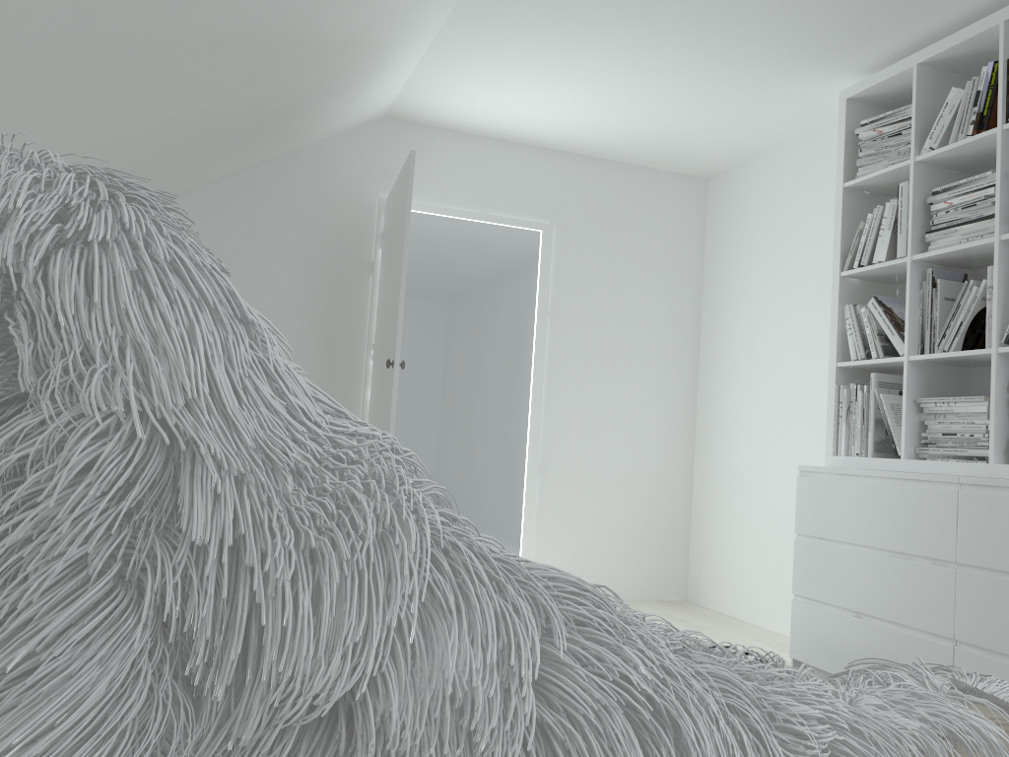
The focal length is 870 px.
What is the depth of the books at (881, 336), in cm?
345.4
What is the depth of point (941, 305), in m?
3.24
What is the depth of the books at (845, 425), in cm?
356.7
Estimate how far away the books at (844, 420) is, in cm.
358.5
